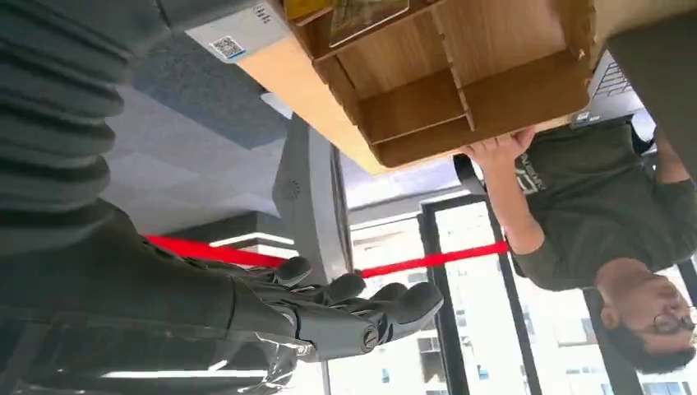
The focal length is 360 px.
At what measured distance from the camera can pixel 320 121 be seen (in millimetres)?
538

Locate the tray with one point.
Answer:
(461,82)

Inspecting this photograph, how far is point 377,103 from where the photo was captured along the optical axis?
361 millimetres

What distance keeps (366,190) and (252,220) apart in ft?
3.68

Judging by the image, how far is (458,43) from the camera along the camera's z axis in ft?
1.03

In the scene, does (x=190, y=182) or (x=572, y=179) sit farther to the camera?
(x=190, y=182)

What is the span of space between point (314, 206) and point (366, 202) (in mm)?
2220

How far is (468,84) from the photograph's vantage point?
13.65 inches

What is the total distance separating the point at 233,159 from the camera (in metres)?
2.31

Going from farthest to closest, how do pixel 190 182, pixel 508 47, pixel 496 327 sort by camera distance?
pixel 496 327, pixel 190 182, pixel 508 47

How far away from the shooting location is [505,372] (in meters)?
3.10

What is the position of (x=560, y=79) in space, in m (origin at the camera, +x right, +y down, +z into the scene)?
(0.183, -0.104, 0.306)

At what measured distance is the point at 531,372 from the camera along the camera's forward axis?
9.942 ft

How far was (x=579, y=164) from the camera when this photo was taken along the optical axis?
0.82 m

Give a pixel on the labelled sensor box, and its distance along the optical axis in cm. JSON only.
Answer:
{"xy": [233, 37], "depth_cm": 31.9}

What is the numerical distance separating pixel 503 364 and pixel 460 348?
0.38m

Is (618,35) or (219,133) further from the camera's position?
(219,133)

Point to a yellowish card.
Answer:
[366,12]

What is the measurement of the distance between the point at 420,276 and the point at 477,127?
3464mm

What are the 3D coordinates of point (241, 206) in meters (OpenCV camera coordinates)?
(-0.974, 0.064, 3.217)
